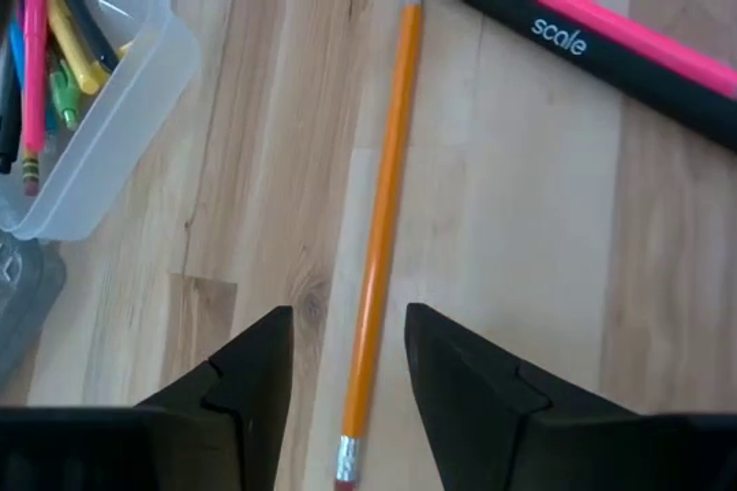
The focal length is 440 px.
Q1. Which way in the image would the dark pen at (6, 141) need to slide to cover the yellow pencil at (380, 250), left or right?
A1. right

Q2. Of the two sideways gaps around the pink pen at (37, 40), is the gap to the left border the smaller one?
A2. yes

Q3. Should the camera pan left to bring the pink pen at (37, 40) to the centre of the shot?
A3. yes

Q4. Would pulling the dark pen at (6, 141) to the left bring it closer to the centre of the photo?
A4. no

Q5. With depth measured from the camera, does `depth(the pink pen at (37, 40)) > depth(the yellow pencil at (380, 250))` hold?
A5. yes

